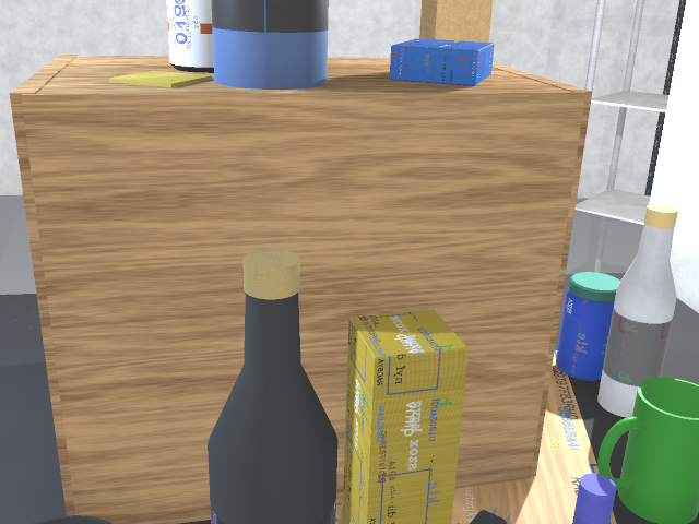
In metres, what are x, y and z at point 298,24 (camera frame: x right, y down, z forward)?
(-0.036, -0.170, 0.529)

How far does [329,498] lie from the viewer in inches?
16.79

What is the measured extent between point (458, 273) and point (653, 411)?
0.206m

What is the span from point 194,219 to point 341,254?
11.5 cm

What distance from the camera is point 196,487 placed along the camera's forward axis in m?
0.623

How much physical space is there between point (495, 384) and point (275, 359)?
0.313 m

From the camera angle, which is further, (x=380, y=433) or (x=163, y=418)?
(x=163, y=418)

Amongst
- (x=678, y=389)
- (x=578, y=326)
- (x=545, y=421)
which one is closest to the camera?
(x=678, y=389)

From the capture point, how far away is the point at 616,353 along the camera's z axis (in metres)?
0.796

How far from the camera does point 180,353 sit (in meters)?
0.576

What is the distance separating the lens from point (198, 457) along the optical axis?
613 mm

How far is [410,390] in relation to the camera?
51.3 cm

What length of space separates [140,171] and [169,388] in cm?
17.6

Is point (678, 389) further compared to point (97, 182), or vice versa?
point (678, 389)

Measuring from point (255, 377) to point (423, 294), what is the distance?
23.4 centimetres

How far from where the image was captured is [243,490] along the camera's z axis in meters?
0.402

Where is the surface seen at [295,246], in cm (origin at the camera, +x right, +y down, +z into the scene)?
(-4.1, -1.2, 56.4)

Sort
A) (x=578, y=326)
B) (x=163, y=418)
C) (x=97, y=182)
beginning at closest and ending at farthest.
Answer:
(x=97, y=182) < (x=163, y=418) < (x=578, y=326)

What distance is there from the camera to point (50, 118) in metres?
0.493

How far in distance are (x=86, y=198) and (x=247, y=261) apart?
190 mm

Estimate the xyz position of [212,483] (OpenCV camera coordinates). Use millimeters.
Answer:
(-78, 126, 421)

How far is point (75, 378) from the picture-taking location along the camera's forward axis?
0.564 m

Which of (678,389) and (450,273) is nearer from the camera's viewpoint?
(450,273)
